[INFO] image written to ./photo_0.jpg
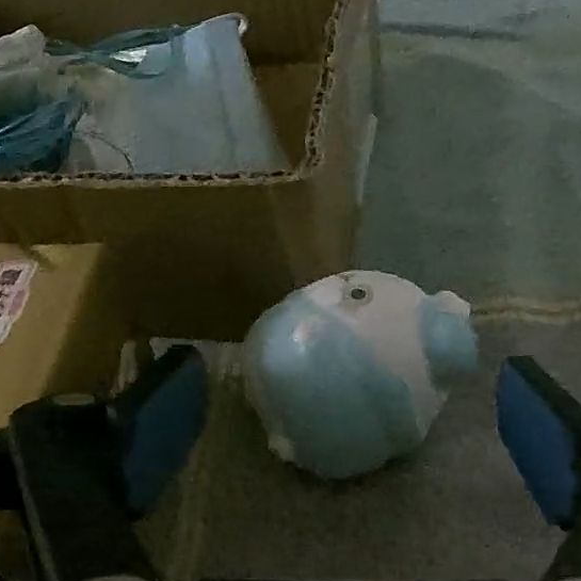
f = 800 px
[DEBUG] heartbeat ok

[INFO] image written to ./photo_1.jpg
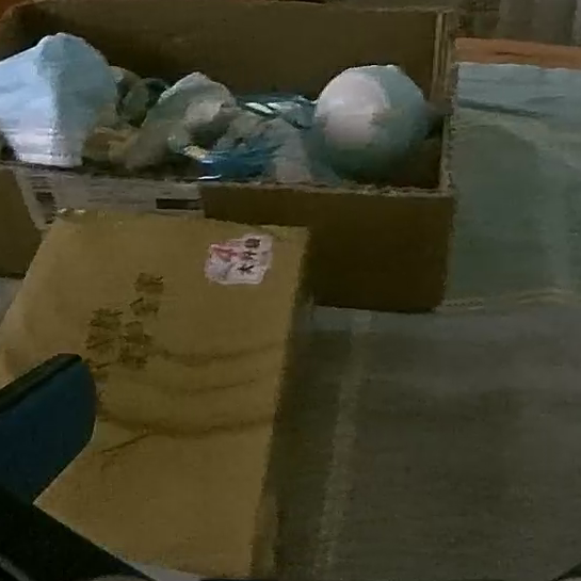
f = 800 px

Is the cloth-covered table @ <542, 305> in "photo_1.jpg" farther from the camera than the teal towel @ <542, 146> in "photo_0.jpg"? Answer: yes
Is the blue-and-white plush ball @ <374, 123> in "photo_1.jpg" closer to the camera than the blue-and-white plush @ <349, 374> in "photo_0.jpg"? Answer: no
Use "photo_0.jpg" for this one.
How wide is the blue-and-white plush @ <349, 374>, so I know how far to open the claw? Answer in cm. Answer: approximately 5.2 cm
